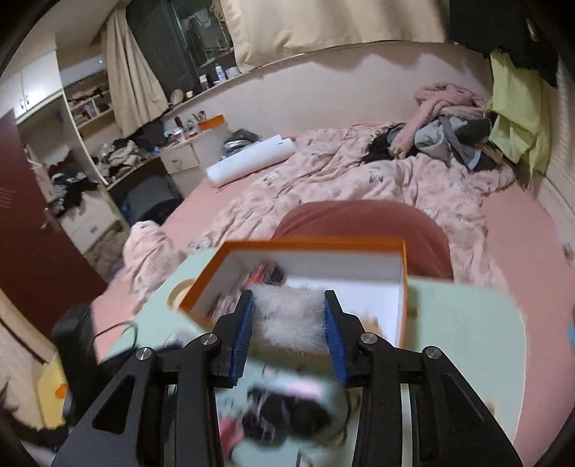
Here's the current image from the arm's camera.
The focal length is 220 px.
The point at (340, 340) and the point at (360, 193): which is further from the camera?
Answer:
point at (360, 193)
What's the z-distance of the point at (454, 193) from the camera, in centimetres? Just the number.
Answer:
51.5
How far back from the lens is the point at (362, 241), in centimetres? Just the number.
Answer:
22.2
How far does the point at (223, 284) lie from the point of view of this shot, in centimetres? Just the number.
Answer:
29.6
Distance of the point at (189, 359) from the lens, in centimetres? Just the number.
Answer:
6.4
